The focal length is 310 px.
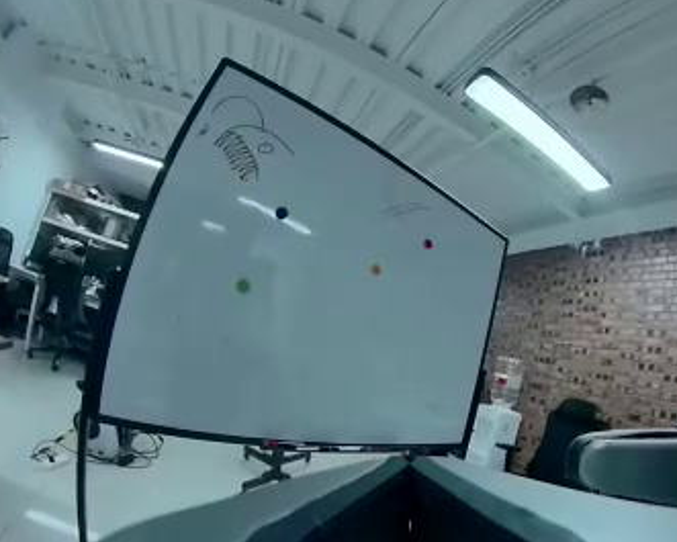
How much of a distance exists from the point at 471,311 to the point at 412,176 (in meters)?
0.54

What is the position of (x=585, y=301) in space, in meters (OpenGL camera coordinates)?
(2.032, -0.210, -2.031)

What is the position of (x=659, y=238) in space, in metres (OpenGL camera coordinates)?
(2.356, 0.339, -1.557)

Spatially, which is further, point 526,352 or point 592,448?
point 526,352

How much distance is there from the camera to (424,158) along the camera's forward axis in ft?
9.20

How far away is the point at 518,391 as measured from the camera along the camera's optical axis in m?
2.32

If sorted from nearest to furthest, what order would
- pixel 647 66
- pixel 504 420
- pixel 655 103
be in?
1. pixel 647 66
2. pixel 655 103
3. pixel 504 420

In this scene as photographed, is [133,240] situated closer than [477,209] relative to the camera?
Yes

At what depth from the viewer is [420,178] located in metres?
0.99

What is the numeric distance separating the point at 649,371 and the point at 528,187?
1.92 m

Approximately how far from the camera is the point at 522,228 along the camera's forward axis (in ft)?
10.05

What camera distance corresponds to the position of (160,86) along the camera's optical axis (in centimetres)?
297.9

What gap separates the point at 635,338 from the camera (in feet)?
5.00

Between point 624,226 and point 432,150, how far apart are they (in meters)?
1.81

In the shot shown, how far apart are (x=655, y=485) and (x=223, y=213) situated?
0.81 metres

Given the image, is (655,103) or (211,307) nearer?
(211,307)

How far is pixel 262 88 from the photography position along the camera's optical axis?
2.550ft

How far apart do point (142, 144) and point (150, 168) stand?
46.1cm

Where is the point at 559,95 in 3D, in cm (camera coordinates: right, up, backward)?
(132.7, 118.7, -154.0)

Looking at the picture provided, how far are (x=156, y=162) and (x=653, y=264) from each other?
5848 mm

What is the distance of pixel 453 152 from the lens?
249.8 cm

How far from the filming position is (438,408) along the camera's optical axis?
3.207 ft

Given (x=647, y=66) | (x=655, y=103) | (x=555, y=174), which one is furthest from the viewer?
(x=555, y=174)
